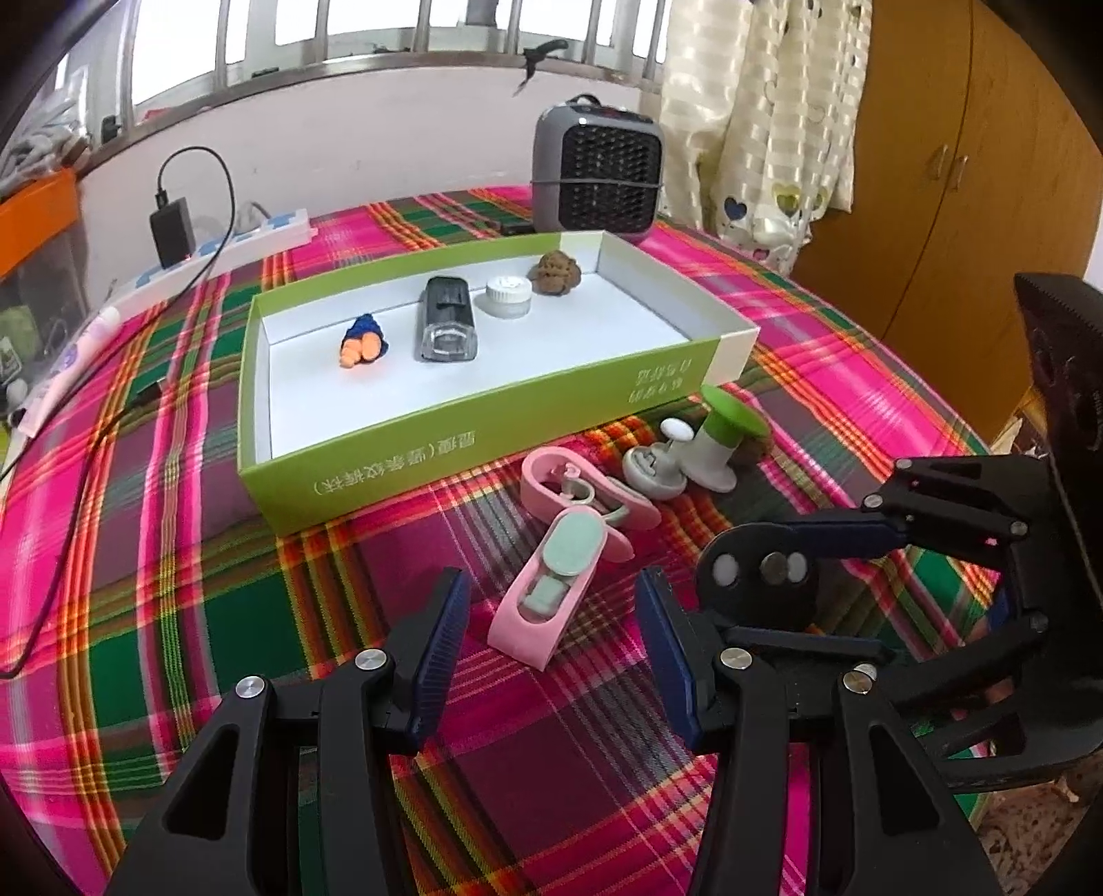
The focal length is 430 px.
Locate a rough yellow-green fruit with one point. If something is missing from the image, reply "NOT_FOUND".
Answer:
NOT_FOUND
Where in the image can you see the orange-blue toy? If something is missing from the image, reply "NOT_FOUND".
Answer:
362,345
Point to a green-walled box. If something is missing from the image, reply "NOT_FOUND".
Answer:
428,449
Locate the grey heater with one point. If something is missing from the image, reply "NOT_FOUND".
Answer:
597,176
